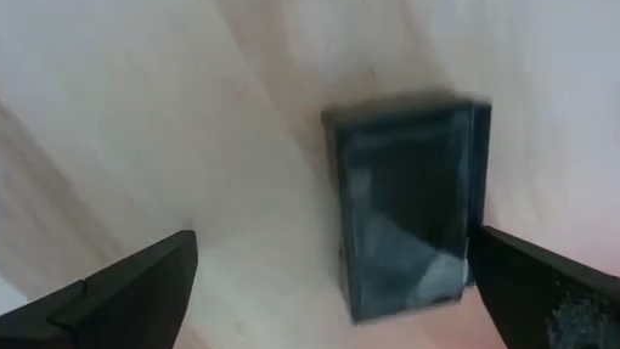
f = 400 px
Between the point at (495, 93) and the black rectangle at pixel (409, 203), the distance is 4.3 cm.
The distance from the camera to the point at (495, 93) is 11.3 cm.
The range from the camera to the black rectangle at pixel (409, 203) is 10.2 cm.
In this image, the depth of the point at (125, 217) is roughly 10.9 cm.
From the viewpoint of this photo, the point at (161, 94) is 9.8 cm away.
The depth of the point at (465, 330) is 15.1 cm.
The point at (86, 229) is at a depth of 10.8 cm.
In camera coordinates, the point at (409, 189) has a depth of 10.1 cm.
